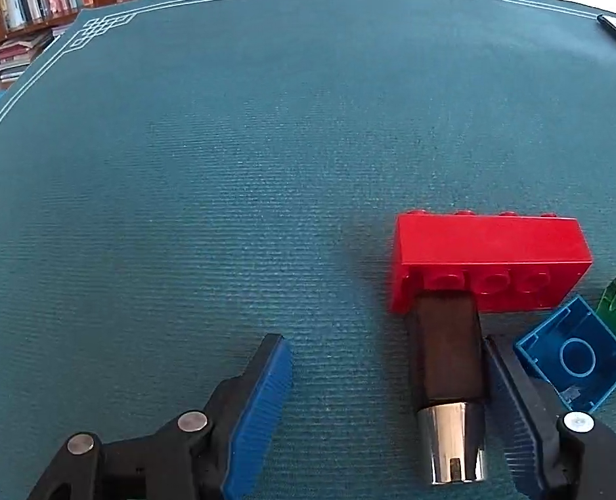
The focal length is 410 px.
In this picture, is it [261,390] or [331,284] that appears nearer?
[261,390]

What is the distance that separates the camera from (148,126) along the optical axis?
0.209m

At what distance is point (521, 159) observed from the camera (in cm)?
17.2

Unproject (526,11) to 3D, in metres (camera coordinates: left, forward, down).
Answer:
(-0.202, 0.301, -0.236)

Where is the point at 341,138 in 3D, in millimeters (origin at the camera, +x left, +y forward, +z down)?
(-15, 188, -53)

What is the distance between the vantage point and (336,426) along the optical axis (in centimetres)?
11.1

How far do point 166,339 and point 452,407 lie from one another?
0.095 meters

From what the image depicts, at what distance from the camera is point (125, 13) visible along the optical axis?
0.355 meters

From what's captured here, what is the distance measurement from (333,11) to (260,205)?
8.73 inches

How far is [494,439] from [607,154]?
17.1cm

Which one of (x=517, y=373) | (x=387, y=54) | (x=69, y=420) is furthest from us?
(x=387, y=54)

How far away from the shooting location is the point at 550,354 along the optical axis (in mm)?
99

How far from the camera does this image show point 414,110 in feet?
0.653

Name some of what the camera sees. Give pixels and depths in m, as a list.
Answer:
- lipstick (449, 386): 0.099 m

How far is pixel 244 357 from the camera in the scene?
0.415ft

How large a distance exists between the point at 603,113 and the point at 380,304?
20.3 centimetres

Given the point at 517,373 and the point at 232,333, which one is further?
the point at 232,333

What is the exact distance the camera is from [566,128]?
18.6 cm
